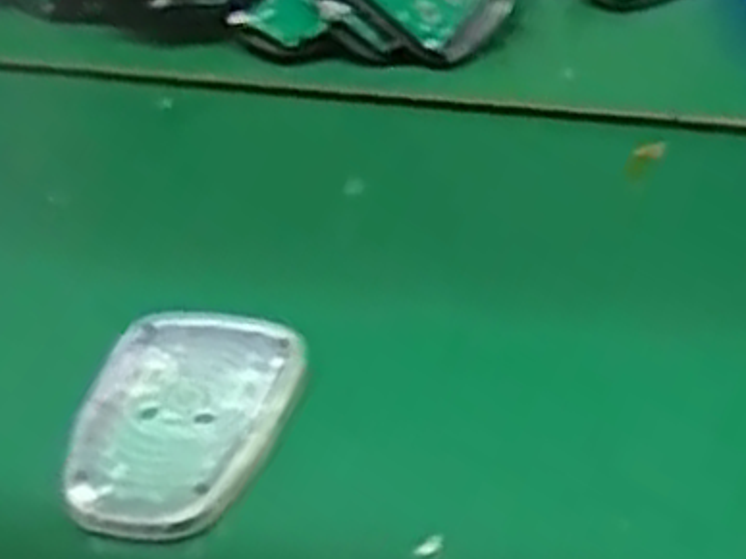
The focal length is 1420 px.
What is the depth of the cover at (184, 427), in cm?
49.7
